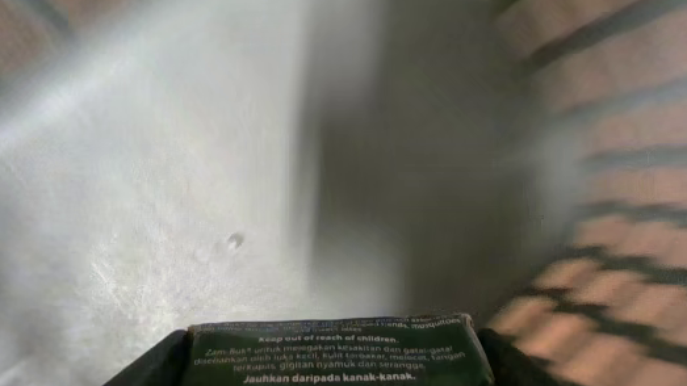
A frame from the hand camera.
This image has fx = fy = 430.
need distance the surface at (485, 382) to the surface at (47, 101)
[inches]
Roughly 8.0 inches

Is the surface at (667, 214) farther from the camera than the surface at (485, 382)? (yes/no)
Yes

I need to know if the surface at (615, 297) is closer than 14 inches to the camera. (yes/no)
Yes

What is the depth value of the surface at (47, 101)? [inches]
Roughly 7.2 inches

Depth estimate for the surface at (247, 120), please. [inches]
Roughly 8.1 inches

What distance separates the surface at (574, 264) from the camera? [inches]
Roughly 8.8 inches

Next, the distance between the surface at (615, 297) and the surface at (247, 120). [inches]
Roughly 7.4 inches

